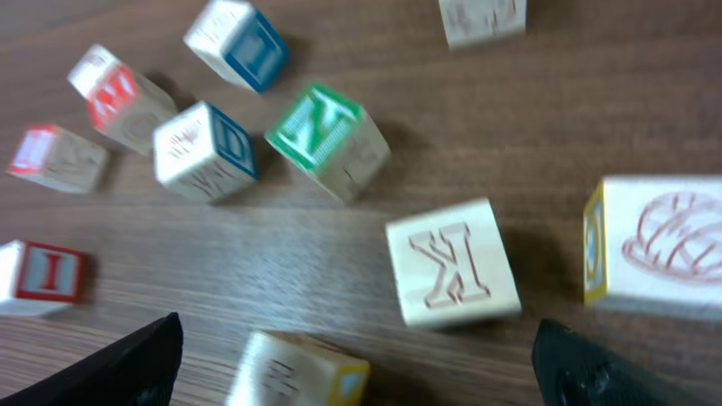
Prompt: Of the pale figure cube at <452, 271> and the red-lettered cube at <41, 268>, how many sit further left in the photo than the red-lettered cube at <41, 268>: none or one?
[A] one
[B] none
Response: [B] none

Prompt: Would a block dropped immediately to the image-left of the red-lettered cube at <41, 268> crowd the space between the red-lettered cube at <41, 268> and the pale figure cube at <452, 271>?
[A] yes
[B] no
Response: [B] no

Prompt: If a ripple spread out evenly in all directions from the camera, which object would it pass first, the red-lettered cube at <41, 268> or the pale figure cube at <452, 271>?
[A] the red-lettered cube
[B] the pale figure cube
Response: [B] the pale figure cube

